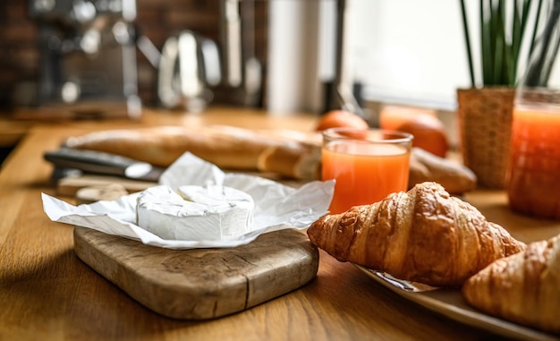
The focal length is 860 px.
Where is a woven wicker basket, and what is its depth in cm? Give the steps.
Position in the image: (486, 132)
Opposite edges: (483, 88), (488, 187)
Size in pixels = √((488 - 483)² + (187 - 88)²) = 99 px
Actual size ≈ 11.1 cm
Distance from the camera = focal length × actual size / size in pixels = 860 × 11.1 / 99 = 96.4 cm
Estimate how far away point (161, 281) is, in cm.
61.9
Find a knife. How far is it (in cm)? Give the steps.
Position in the image: (103, 164)
Opposite edges: (44, 154), (161, 174)
Size in pixels = √((161 - 44)² + (174 - 154)²) = 119 px
Actual size ≈ 12.9 cm
Distance from the camera = focal length × actual size / size in pixels = 860 × 12.9 / 119 = 93.2 cm
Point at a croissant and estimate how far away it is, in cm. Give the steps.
Position in the image: (416, 237)
Opposite edges: (309, 230), (523, 244)
Size in pixels = √((523 - 309)² + (244 - 230)²) = 214 px
Actual size ≈ 15.8 cm
Distance from the camera = focal length × actual size / size in pixels = 860 × 15.8 / 214 = 63.5 cm
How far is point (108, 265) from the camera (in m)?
0.658
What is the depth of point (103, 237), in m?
0.687
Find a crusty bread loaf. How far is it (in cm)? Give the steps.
Position in the image: (255, 150)
Opposite edges: (69, 140), (473, 175)
Size in pixels = √((473 - 69)² + (175 - 140)²) = 406 px
Actual size ≈ 47.5 cm
Distance from the camera = focal length × actual size / size in pixels = 860 × 47.5 / 406 = 100.6 cm
